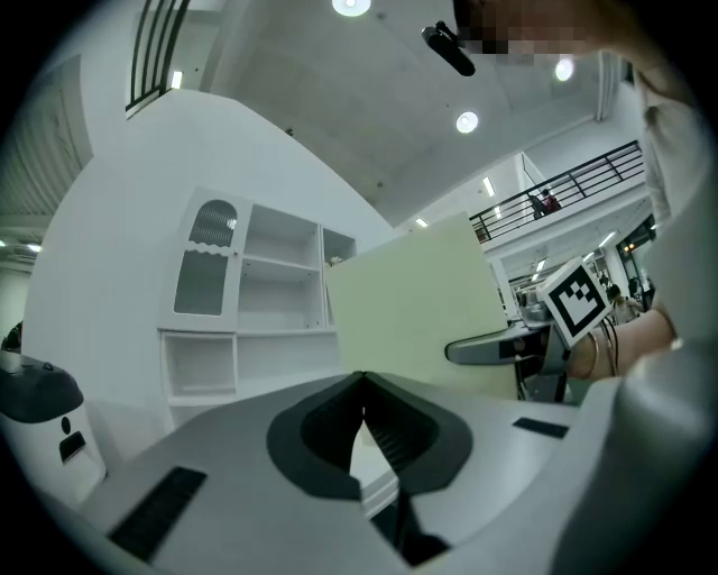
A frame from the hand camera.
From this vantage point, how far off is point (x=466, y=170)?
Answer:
~395 cm
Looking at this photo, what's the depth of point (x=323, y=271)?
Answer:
~88 cm
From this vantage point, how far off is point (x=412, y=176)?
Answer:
~437 cm
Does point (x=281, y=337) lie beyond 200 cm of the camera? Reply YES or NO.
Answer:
NO
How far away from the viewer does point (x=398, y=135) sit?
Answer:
~333 cm
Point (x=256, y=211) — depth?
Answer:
~75 cm
